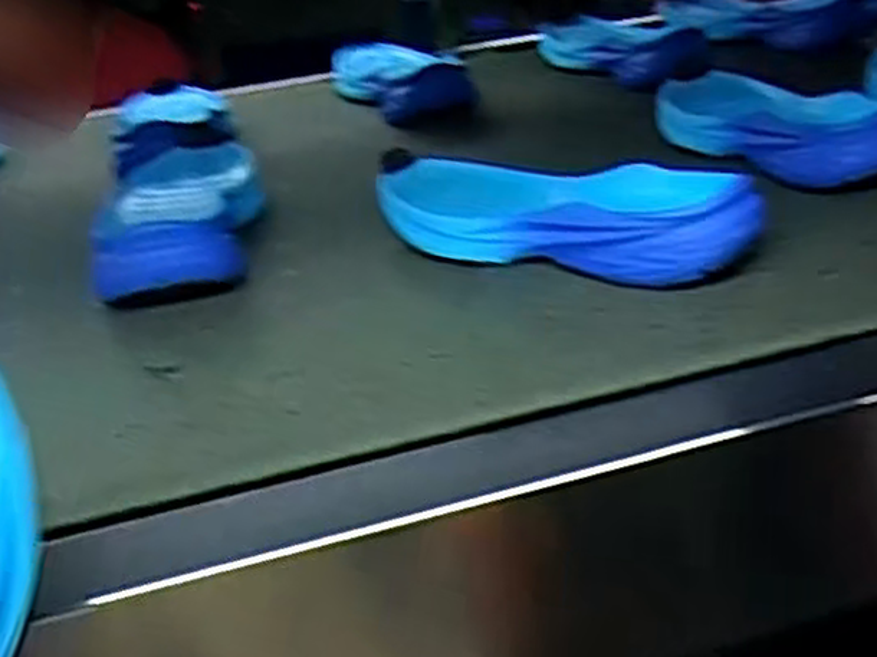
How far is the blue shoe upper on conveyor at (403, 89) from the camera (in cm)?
94.1
